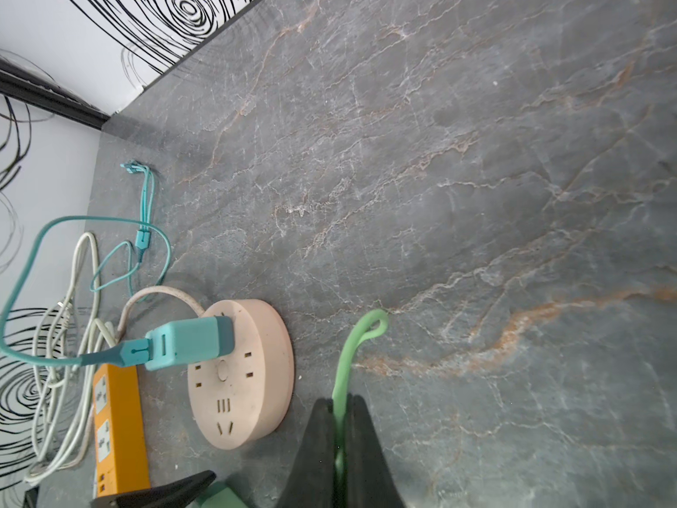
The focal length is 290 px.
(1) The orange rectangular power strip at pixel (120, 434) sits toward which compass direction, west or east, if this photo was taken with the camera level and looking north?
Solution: west
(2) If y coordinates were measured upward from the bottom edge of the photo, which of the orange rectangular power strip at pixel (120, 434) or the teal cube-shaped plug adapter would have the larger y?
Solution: the teal cube-shaped plug adapter
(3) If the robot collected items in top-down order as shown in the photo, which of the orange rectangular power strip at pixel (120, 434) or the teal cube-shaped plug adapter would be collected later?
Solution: the orange rectangular power strip
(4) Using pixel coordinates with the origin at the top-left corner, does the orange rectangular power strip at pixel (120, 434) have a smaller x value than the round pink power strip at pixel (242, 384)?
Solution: yes
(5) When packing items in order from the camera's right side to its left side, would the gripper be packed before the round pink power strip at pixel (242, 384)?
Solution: yes
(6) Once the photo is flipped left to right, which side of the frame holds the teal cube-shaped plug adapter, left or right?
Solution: right
